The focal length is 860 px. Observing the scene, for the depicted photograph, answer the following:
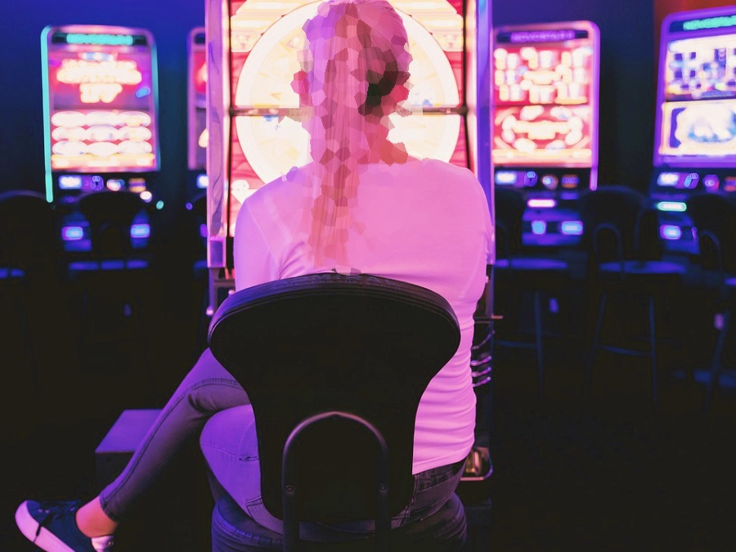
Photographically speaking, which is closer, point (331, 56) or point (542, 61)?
point (331, 56)

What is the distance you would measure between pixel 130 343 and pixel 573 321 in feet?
7.79

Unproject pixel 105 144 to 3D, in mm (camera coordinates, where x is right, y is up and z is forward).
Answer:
(-1455, 731, 4733)

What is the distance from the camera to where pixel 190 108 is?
16.3 ft

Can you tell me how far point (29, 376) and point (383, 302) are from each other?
11.6 feet

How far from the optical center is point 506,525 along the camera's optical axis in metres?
2.46

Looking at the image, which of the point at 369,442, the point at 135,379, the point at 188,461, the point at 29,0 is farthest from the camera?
the point at 29,0

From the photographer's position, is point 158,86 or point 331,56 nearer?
point 331,56

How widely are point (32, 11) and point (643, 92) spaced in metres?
3.72

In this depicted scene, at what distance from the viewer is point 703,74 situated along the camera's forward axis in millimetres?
4131

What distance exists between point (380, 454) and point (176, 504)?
3.71 ft

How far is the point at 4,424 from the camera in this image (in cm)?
334

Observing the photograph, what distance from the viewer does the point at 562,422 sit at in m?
3.38

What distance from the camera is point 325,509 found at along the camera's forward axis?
3.45 feet

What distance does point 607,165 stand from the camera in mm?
5092

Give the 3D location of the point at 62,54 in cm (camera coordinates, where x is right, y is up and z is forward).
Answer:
(-166, 120, 462)

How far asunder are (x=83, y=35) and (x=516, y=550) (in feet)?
12.0

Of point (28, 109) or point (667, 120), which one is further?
point (28, 109)

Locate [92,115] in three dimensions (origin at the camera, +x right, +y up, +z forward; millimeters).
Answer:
(-1512, 881, 4685)

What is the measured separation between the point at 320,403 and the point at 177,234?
14.8 feet

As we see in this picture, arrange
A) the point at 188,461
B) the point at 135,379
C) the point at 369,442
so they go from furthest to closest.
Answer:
the point at 135,379
the point at 188,461
the point at 369,442

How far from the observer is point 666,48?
423cm

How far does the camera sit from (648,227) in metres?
3.75
